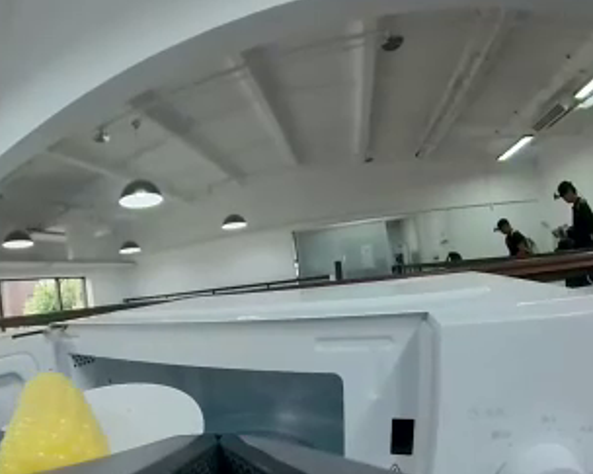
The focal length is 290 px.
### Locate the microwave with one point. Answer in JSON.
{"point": [453, 365]}

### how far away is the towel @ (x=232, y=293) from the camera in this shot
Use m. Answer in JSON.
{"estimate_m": null}

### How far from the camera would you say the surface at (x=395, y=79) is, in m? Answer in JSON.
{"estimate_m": 3.64}

